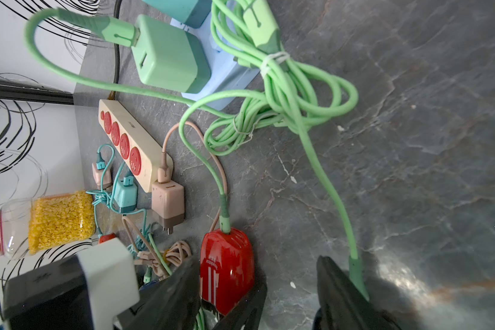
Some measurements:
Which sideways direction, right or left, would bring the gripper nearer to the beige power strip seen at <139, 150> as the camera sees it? Left.
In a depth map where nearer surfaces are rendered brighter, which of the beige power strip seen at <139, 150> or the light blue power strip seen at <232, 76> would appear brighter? The light blue power strip.
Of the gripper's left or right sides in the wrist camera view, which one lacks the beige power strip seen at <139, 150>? Right.
